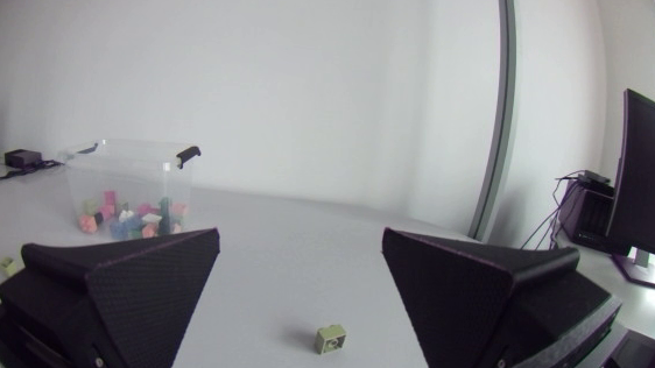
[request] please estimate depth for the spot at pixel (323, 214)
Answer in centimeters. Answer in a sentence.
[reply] The spot at pixel (323, 214) appears at a camera distance of 72.3 centimeters.
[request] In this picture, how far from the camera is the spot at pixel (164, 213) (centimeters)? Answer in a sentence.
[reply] Relative to the camera, the spot at pixel (164, 213) sits at a depth of 39.7 centimeters.
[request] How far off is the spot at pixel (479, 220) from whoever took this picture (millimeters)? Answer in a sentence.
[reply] The spot at pixel (479, 220) appears at a camera distance of 677 millimeters.
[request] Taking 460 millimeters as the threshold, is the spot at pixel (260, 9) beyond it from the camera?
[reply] yes
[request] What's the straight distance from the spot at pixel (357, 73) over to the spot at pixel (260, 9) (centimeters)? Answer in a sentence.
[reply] The direct distance between the spot at pixel (357, 73) and the spot at pixel (260, 9) works out to 35.6 centimeters.
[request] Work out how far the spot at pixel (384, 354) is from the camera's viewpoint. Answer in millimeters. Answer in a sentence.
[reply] The estimated depth of the spot at pixel (384, 354) from the camera is 288 millimeters.
